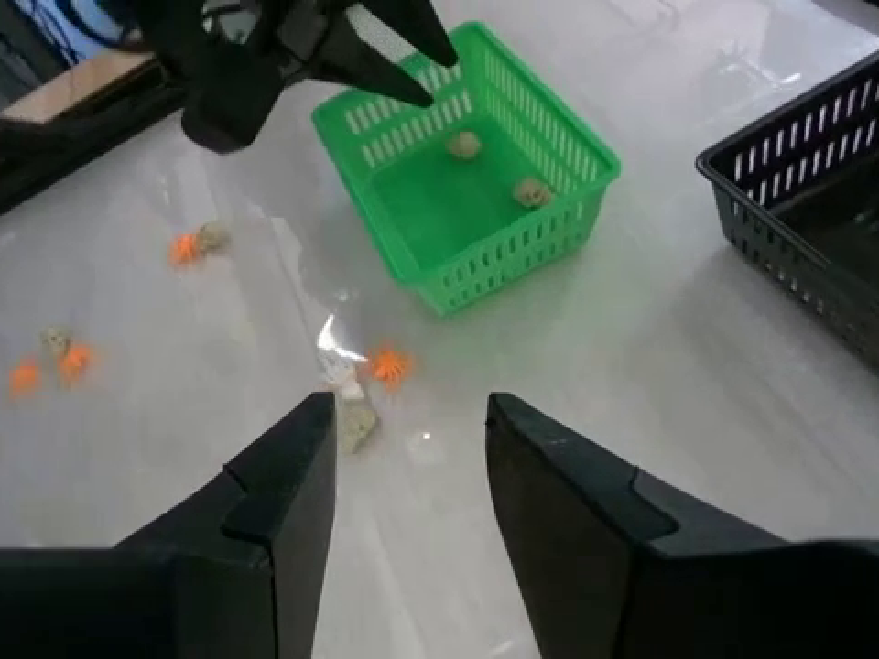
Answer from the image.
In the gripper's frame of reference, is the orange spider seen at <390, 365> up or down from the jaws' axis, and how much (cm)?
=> The up/down move of the end effector in its own frame that lines it up with the orange spider seen at <390, 365> is 7.4 cm down.
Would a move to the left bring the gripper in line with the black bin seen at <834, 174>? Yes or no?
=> no
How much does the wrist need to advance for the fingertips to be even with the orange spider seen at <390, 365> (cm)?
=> Projected onto the approach axis, the distance from the fingertips to the orange spider seen at <390, 365> comes to 19.2 cm.
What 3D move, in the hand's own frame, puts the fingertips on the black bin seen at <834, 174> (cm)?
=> Using the gripper's own axes, the move from the fingertips to the black bin seen at <834, 174> is 21.0 cm right, 2.5 cm up and 19.2 cm forward.
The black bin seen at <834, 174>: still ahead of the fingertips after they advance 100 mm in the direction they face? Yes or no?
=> yes
